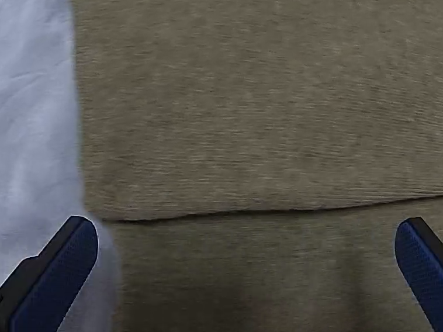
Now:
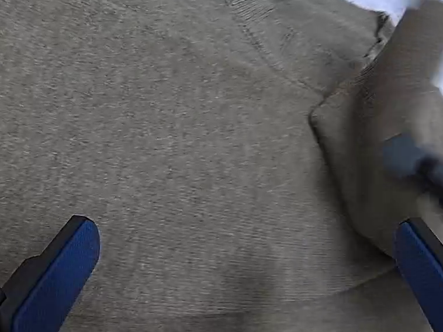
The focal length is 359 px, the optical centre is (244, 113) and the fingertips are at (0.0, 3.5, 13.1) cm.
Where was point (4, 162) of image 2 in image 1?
[191, 89]
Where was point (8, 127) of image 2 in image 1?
[189, 61]
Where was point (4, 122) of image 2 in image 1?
[185, 57]
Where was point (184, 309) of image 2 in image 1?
[379, 193]
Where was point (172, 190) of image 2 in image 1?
[350, 83]
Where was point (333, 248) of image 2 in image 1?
out of view
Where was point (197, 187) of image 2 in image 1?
[372, 78]
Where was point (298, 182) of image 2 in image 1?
out of view
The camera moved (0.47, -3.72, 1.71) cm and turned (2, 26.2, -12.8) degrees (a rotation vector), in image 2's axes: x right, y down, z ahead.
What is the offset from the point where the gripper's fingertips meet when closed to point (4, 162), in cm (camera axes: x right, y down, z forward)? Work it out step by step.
Same point in image 1: (191, 89)
Lens distortion: too large to triangulate
Depth by eye: about 11.4 cm
Right of the camera: about -9.1 cm
Down from the camera: about 1.9 cm
Offset = (right, down, depth) - fingertips = (-9.1, 1.9, 11.4) - (0.0, 3.5, 13.1) = (-9.1, -1.6, -1.7) cm
Would the fingertips close on that exact spot? no
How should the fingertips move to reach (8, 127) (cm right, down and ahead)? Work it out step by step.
Same point in image 1: (189, 61)
Lens distortion: large, but it mostly cancels out here
Without the rotation = (189, 61) rotated by (-2, -26.2, 12.8) degrees = (12, 31)
Disparity in y = 31 - 127 = -96 px
Pixels from centre = 31 - 113 = -82 px
Depth = (focal length * move down - pixels from centre * move ahead) / disparity = (359 * (-3.72) - (-82) * 1.71) / (-96) = (-1335.48 - (-140.22)) / (-96) = -1195.26 / (-96) = 12.5 cm
Right of the camera: about -9.7 cm
Down from the camera: about 0.6 cm
Offset = (right, down, depth) - fingertips = (-9.7, 0.6, 12.5) - (0.0, 3.5, 13.1) = (-9.7, -2.9, -0.6) cm
Would the fingertips close on that exact spot? no
